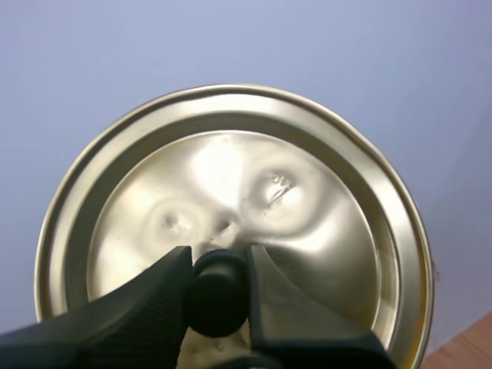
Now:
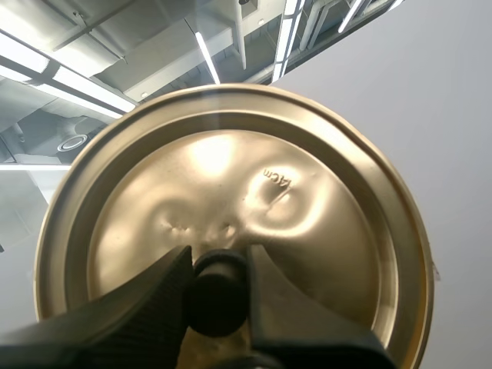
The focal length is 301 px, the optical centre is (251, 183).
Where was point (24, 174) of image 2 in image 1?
out of view
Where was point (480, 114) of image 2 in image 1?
out of view
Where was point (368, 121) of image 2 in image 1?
out of view
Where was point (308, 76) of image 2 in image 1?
out of view
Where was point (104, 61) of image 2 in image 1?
out of view
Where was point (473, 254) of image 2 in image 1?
[367, 125]
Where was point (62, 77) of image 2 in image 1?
out of view
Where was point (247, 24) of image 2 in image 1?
out of view
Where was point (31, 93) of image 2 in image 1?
out of view
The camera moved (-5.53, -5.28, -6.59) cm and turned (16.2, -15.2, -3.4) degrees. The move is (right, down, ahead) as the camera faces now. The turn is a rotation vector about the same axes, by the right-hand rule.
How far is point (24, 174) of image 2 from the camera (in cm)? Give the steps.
In image 1: out of view, so can't triangulate
Estimated depth: about 299.0 cm
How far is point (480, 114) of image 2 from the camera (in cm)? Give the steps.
In image 1: out of view, so can't triangulate
Estimated depth: about 40.1 cm
